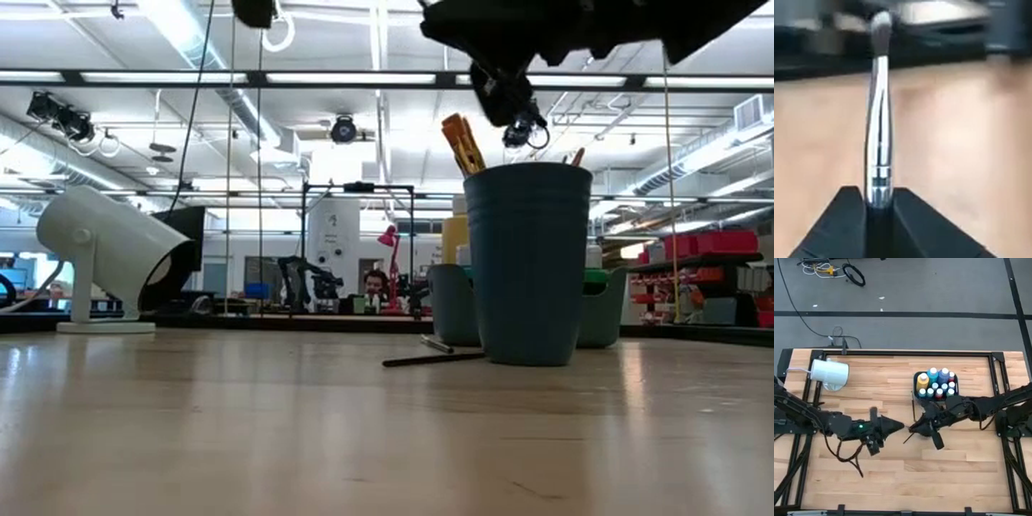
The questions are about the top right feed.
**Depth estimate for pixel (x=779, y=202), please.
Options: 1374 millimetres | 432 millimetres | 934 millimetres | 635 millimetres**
432 millimetres

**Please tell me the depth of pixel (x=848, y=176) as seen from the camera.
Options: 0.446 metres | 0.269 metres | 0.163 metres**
0.446 metres

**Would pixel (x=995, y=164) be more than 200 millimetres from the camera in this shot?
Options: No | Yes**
Yes

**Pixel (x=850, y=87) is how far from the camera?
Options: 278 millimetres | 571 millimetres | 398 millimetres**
571 millimetres

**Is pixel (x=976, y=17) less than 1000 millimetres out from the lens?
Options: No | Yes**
Yes

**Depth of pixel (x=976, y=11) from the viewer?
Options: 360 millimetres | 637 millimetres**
637 millimetres

